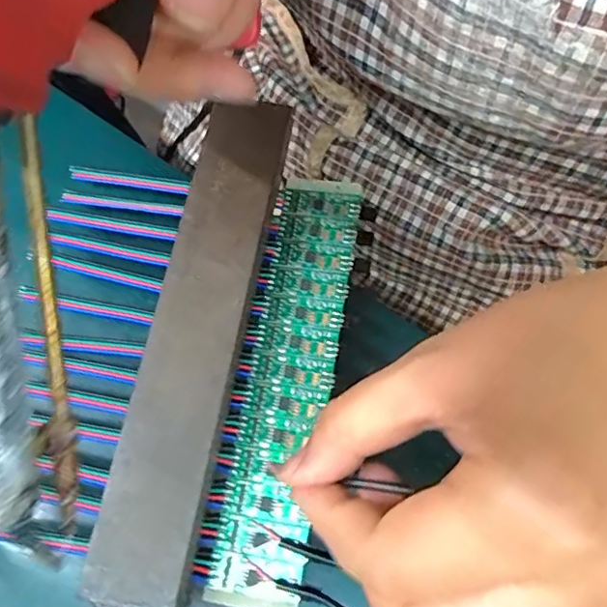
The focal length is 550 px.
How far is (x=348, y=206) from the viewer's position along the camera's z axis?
0.751 ft

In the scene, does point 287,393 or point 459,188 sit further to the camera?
point 459,188

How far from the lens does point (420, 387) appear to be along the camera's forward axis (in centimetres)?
15.0

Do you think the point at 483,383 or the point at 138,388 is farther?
the point at 138,388

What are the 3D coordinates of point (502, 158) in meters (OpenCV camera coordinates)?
(0.092, -0.067, 0.251)

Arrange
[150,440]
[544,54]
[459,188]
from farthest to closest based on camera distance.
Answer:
[459,188], [150,440], [544,54]

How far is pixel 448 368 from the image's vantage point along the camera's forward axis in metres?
0.147

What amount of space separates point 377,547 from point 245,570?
78 millimetres

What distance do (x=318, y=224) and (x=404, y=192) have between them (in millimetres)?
58

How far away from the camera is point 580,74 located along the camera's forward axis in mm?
163

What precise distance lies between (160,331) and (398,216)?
5.12 inches

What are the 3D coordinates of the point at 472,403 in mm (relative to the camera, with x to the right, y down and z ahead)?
(42, 25, 136)

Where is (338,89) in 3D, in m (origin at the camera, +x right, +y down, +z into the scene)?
(0.019, -0.112, 0.286)

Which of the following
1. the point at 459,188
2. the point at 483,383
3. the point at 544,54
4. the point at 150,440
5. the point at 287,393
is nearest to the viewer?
the point at 483,383

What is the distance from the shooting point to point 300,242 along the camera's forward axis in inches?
8.95

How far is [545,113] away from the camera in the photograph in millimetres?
187

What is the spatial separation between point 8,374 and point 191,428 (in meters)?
0.081

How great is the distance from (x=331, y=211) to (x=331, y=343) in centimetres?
5.7

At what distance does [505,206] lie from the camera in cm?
25.1

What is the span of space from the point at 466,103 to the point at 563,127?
3.5 centimetres

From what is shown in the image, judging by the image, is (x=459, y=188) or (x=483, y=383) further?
(x=459, y=188)

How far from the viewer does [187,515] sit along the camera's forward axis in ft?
0.584

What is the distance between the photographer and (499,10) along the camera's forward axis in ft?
0.531
